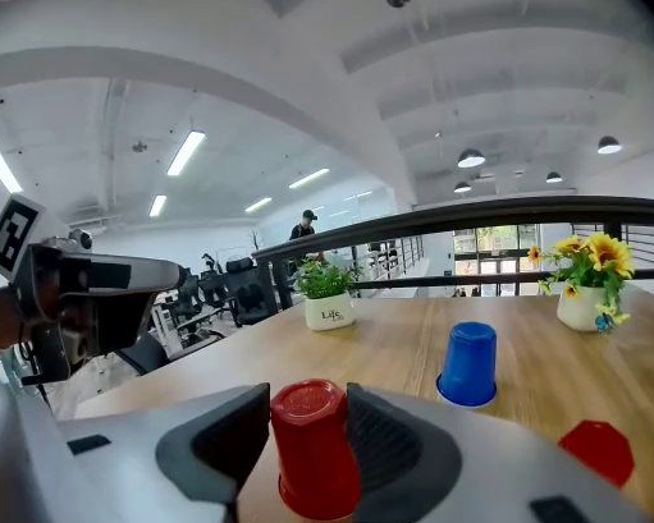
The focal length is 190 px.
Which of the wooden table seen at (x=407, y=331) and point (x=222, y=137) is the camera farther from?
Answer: The more distant is point (x=222, y=137).
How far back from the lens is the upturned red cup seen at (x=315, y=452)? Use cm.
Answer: Its depth is about 7 cm.
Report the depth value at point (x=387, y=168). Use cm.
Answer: The camera is 360 cm from point (x=387, y=168).
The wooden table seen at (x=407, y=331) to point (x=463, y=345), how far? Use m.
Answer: Looks like 0.20 m.
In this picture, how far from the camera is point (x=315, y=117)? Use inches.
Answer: Roughly 64 in from the viewpoint.
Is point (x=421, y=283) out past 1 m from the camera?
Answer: no
